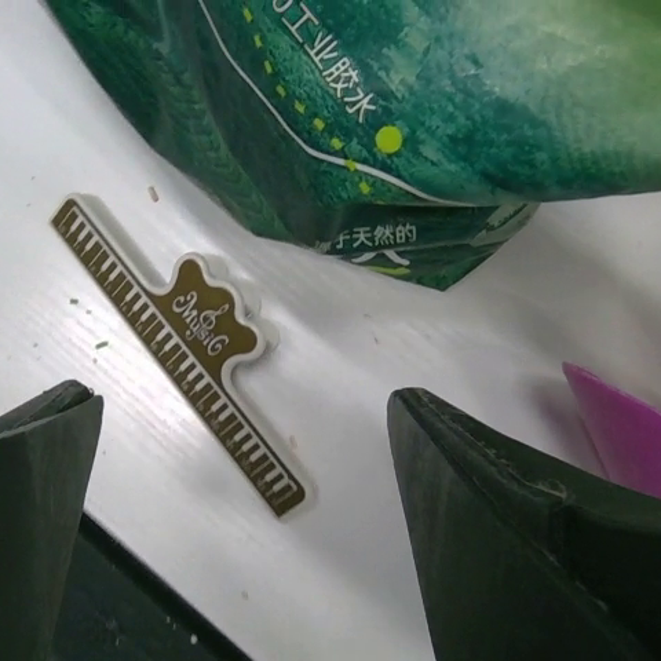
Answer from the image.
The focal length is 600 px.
**Which sideways direction is toward the bag at (x=375, y=123) for the gripper, left or right?**
Right

**From the camera's view, does the magenta plastic scoop at (x=658, y=460) sit to the right or to the left of the bag at (x=375, y=123)?**
Right

**Tell me if the bag at (x=375, y=123) is up or down from the magenta plastic scoop at (x=658, y=460) in this photo.**
Up

**With a forward move of 3.6 cm, do the fingertips end up short of where they'd be level with the bag at (x=375, y=123)?**
No

**to bring the bag at (x=375, y=123) to the magenta plastic scoop at (x=658, y=460), closer to camera or farther from camera?**
Farther

